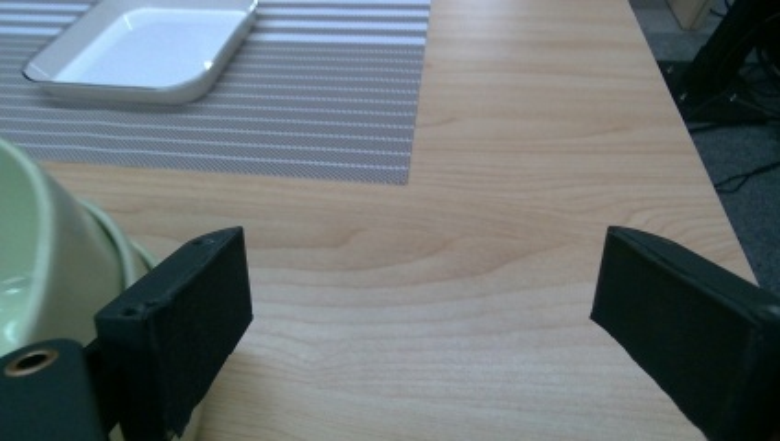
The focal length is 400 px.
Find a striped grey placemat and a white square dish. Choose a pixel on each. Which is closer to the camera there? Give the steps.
Striped grey placemat: at (308, 111), depth ~ 28.5 cm
White square dish: at (144, 50), depth ~ 34.1 cm
Depths: 28.5 < 34.1
Answer: striped grey placemat
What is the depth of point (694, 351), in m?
0.066
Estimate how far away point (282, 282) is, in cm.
20.7
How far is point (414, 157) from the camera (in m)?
0.254
